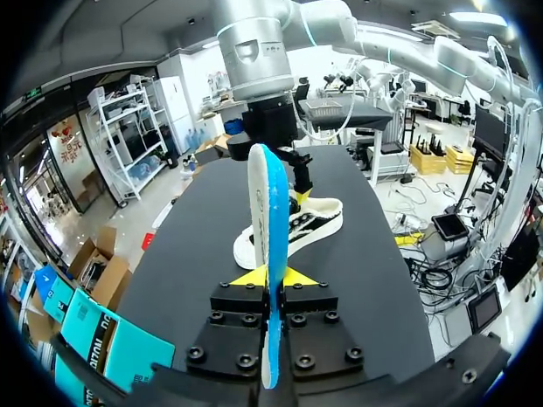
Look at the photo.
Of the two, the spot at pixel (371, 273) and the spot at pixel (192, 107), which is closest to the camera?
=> The spot at pixel (371, 273)
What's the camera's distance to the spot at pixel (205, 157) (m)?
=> Roughly 1.505 meters
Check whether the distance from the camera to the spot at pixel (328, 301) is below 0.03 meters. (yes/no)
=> No
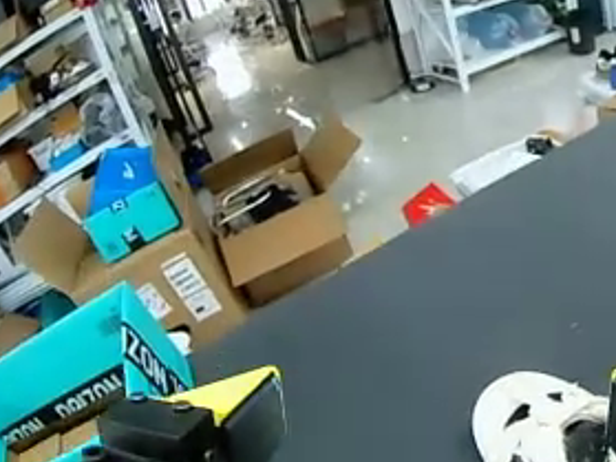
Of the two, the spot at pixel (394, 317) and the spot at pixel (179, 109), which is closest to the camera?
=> The spot at pixel (394, 317)
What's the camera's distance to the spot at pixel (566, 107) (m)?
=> Roughly 2.315 meters
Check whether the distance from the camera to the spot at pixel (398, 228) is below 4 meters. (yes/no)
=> Yes
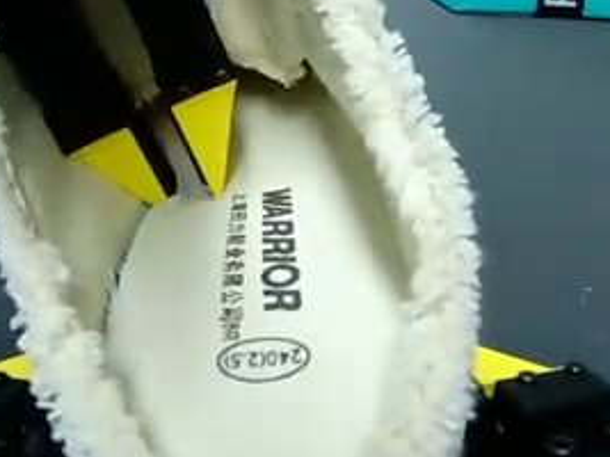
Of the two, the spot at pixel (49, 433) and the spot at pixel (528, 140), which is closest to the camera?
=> The spot at pixel (49, 433)
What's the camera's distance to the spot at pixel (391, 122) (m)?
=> Roughly 0.085 meters
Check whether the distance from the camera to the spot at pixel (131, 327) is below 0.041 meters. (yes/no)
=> No
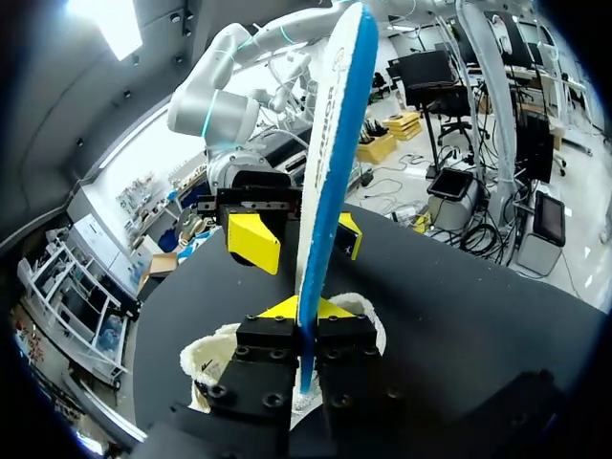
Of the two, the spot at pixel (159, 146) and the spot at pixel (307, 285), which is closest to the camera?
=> The spot at pixel (307, 285)
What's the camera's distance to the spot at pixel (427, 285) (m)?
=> Roughly 0.187 meters
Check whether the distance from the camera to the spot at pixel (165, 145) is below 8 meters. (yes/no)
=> Yes
